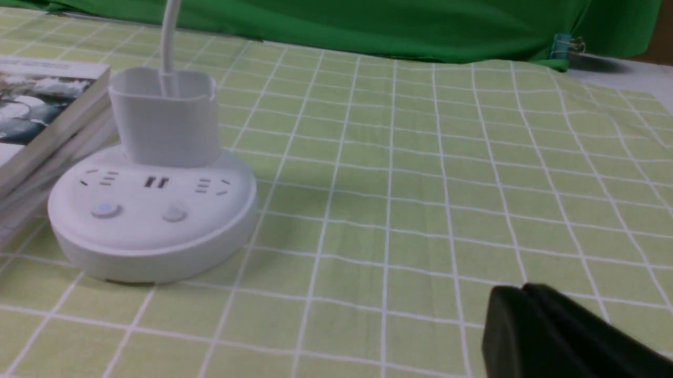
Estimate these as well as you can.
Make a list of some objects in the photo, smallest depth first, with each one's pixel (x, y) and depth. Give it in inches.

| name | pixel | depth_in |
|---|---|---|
| white desk lamp | [166, 203] | 12.4 |
| green checkered tablecloth | [395, 195] | 15.5 |
| green cloth | [458, 31] | 23.5 |

